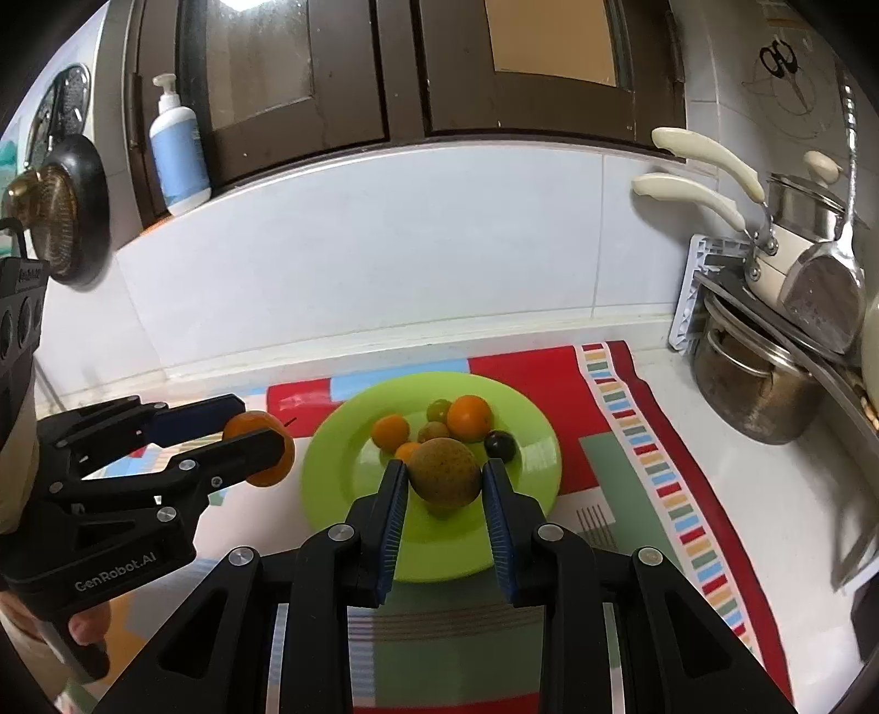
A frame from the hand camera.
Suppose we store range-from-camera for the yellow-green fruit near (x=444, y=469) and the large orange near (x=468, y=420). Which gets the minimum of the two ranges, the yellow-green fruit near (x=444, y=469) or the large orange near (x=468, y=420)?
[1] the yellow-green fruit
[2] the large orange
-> 1
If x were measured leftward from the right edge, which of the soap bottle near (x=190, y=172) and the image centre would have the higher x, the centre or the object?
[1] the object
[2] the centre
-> 1
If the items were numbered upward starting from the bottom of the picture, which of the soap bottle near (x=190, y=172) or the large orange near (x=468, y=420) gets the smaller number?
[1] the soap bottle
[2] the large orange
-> 2
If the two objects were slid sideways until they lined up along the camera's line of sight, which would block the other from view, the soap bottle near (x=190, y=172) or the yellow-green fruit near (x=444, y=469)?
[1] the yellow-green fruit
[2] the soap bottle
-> 1
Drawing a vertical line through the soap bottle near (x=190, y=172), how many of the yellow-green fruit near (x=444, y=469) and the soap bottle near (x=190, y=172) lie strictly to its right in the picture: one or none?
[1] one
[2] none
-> 1
